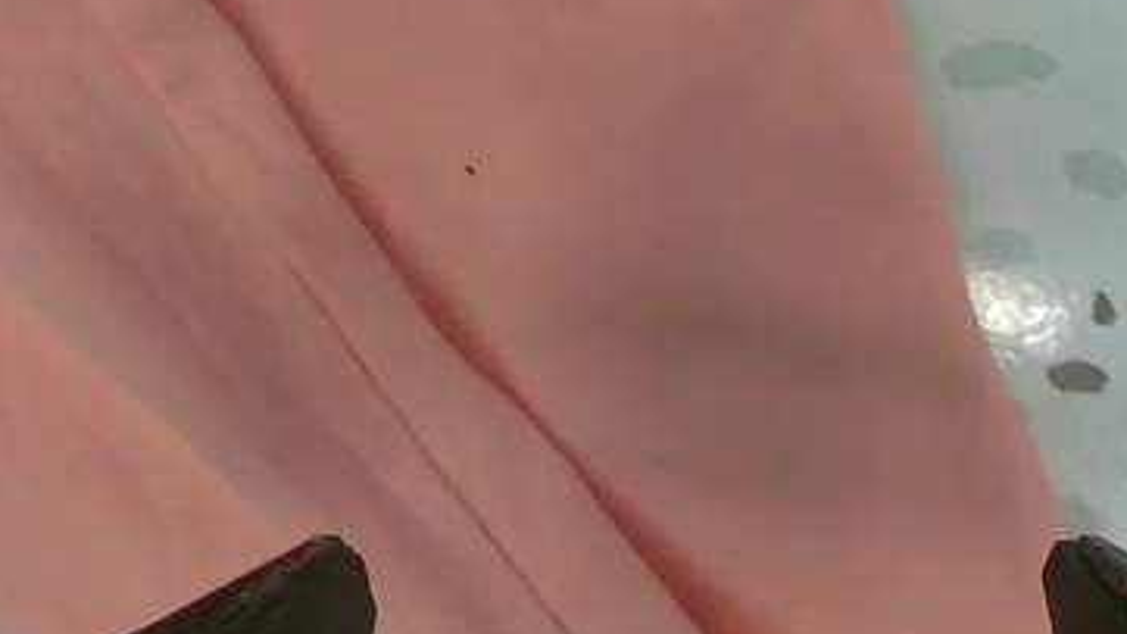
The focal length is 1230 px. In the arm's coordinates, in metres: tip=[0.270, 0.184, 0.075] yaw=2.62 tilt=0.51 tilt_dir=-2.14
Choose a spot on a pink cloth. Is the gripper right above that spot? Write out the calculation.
Pink cloth: at (291, 95)
Where the gripper would land: (696, 397)
Error right in the picture ~ -0.060 m
Error up in the picture ~ 0.050 m
Picture right, in the arm's axes = (cos(yaw), sin(yaw)) = (cos(2.62), sin(2.62)) = (-0.867, 0.498)
Picture up, in the arm's axes = (-sin(yaw), cos(yaw)) = (-0.498, -0.867)
Move = error right * picture right + error up * picture up = -0.060 * (-0.867, 0.498) + 0.050 * (-0.498, -0.867) = (0.027, -0.073) m
Target = tip + move = (0.270, 0.184) + (0.027, -0.073) = (0.297, 0.111) m
Length of the move = sqrt(0.027**2 + (-0.073)**2) = 0.078 m
Lined up (within 0.02 m)? 0.078 >= 0.02, so no
